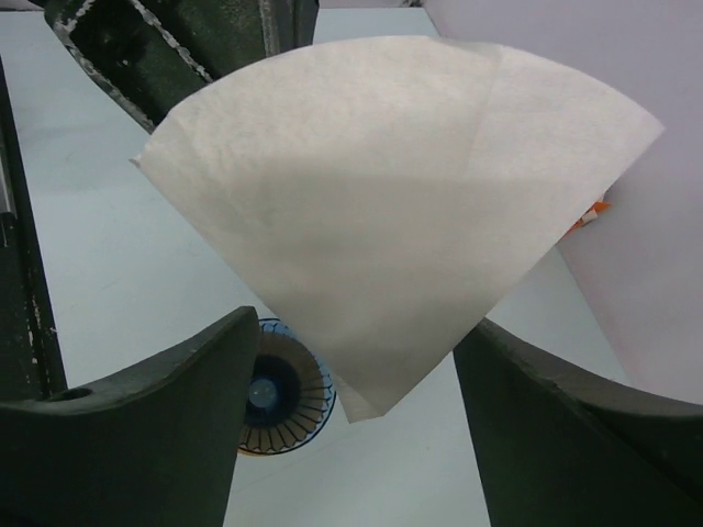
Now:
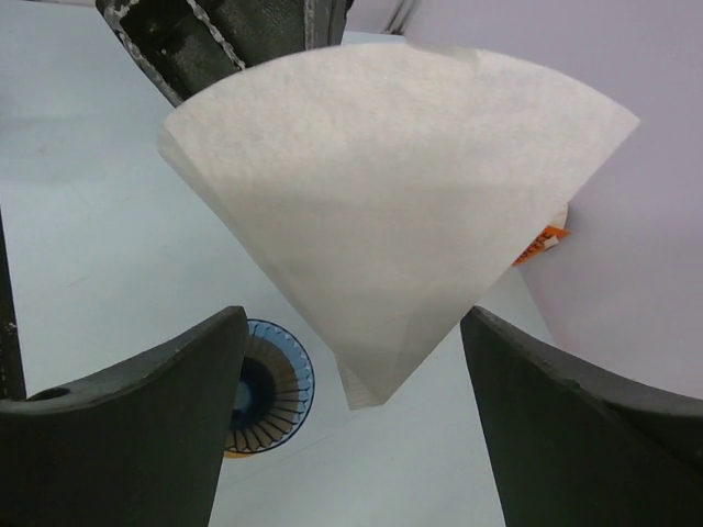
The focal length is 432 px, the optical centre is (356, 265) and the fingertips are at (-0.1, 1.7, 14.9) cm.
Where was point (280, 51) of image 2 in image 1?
[242, 49]
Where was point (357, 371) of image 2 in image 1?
[355, 384]
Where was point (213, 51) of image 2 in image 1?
[173, 56]
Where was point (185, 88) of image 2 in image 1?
[149, 98]
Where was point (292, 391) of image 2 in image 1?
[317, 388]
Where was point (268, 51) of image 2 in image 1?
[231, 51]
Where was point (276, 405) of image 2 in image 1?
[301, 403]
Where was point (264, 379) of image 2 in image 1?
[288, 376]
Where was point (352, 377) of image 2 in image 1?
[349, 390]
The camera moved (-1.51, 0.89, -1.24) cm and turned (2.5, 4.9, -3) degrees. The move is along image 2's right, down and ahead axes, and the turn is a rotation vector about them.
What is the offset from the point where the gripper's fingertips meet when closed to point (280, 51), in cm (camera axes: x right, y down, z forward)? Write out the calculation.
In image 1: (242, 49)
Lens distortion: small
With the camera's turn undone = (242, 49) rotated by (-2.5, -4.9, 3) degrees = (216, 60)
Parallax in x = 216 − 280 = -64 px
Pixels from centre = 216 − 356 = -140 px
Depth = (focal length × move right − pixels from centre × move ahead) ÷ parallax = (432 × (-1.51) − (-140) × (-1.24)) ÷ (-64) = (-652.32 − 173.6) ÷ (-64) = -825.92 ÷ (-64) = 12.9 cm
Right of the camera = (x − centre x) × depth ÷ focal length = (280 − 356) × 12.9 ÷ 432 = -2.3 cm
Down from the camera = (y − centre y) × depth ÷ focal length = (51 − 265) × 12.9 ÷ 432 = -6.4 cm
Offset = (right, down, depth) − fingertips = (-2.3, -6.4, 12.9) − (-0.1, 1.7, 14.9) = (-2.2, -8.1, -2.0) cm
Between the fingers? no
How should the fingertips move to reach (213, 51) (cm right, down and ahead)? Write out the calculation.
In image 1: (173, 56)
Lens distortion: small
With the camera's turn undone = (173, 56) rotated by (-2.5, -4.9, 3) degrees = (143, 61)
Parallax in x = 143 − 213 = -70 px
Pixels from centre = 143 − 356 = -213 px
Depth = (focal length × move right − pixels from centre × move ahead) ÷ parallax = (432 × (-1.51) − (-213) × (-1.24)) ÷ (-70) = (-652.32 − 264.12) ÷ (-70) = -916.44 ÷ (-70) = 13.1 cm
Right of the camera = (x − centre x) × depth ÷ focal length = (213 − 356) × 13.1 ÷ 432 = -4.3 cm
Down from the camera = (y − centre y) × depth ÷ focal length = (51 − 265) × 13.1 ÷ 432 = -6.5 cm
Offset = (right, down, depth) − fingertips = (-4.3, -6.5, 13.1) − (-0.1, 1.7, 14.9) = (-4.2, -8.2, -1.8) cm
Between the fingers? no
